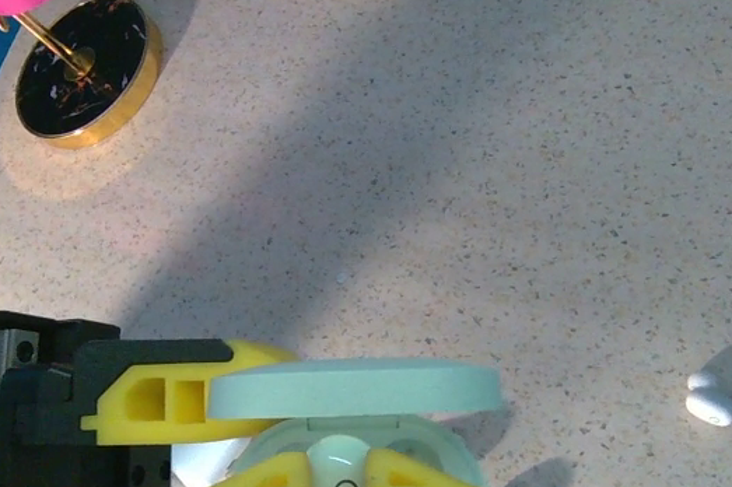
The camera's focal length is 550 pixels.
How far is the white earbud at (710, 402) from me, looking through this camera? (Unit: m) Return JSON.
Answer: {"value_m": 0.262}
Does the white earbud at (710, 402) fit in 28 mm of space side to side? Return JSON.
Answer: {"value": true}
